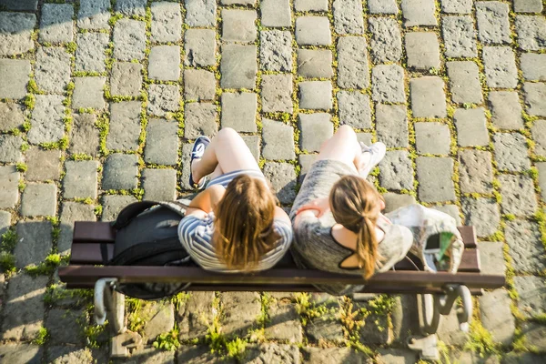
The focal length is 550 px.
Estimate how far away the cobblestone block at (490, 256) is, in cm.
425.0
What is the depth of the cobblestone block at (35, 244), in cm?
412.1
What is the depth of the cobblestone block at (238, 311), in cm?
396.9
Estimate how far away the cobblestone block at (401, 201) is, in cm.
443.4
